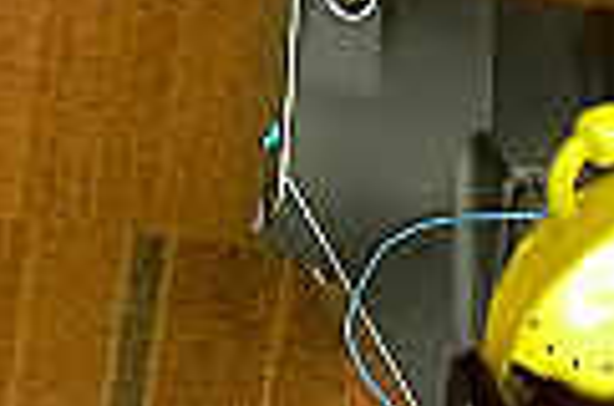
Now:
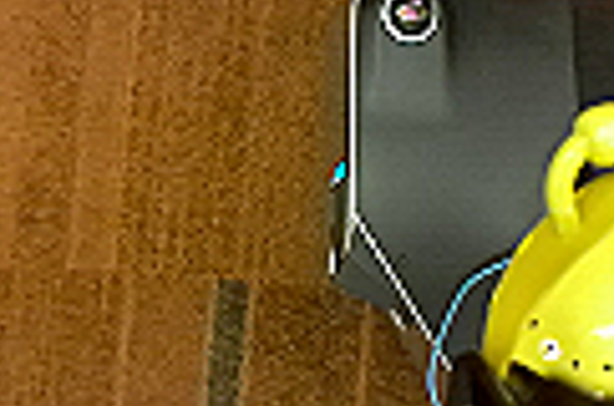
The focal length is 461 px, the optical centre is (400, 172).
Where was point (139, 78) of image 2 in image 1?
[51, 17]
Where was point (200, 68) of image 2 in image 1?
[122, 14]
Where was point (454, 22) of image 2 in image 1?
[390, 5]
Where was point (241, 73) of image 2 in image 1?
[167, 23]
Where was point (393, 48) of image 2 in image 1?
[332, 23]
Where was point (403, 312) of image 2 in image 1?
[326, 267]
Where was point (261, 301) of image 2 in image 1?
[179, 256]
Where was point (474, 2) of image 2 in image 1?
out of view
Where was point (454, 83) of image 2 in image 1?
[386, 63]
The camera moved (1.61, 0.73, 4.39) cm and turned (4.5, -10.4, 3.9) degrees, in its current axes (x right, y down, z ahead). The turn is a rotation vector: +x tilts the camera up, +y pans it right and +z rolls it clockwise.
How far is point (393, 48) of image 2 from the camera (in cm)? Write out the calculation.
Match in image 1: (332, 23)
Lens distortion: small
Without the rotation = (332, 23) rotated by (-4.5, 10.4, -3.9) degrees = (408, 66)
Disparity in y = 66 - 48 = 18 px
Pixels from centre = 66 - 172 = -106 px
Depth = (focal length * move down - pixels from centre * move ahead) / disparity = (461 * 0.73 - (-106) * 4.39) / 18 = (336.53 - (-465.34)) / 18 = 801.87 / 18 = 44.5 cm
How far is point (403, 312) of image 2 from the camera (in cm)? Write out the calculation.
Match in image 1: (326, 267)
Lens distortion: small
Without the rotation = (326, 267) rotated by (-4.5, 10.4, -3.9) degrees = (418, 306)
Disparity in x = 418 - 403 = 15 px
Pixels from centre = 418 - 400 = 18 px
Depth = (focal length * move right - pixels from centre * move ahead) / disparity = (461 * 1.61 - 18 * 4.39) / 15 = (742.21 - 79.02) / 15 = 663.19 / 15 = 44.2 cm
